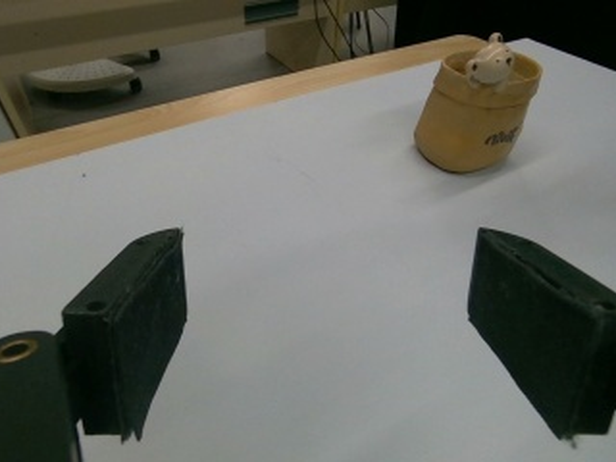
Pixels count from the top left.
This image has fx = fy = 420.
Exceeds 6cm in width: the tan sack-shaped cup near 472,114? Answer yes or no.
yes
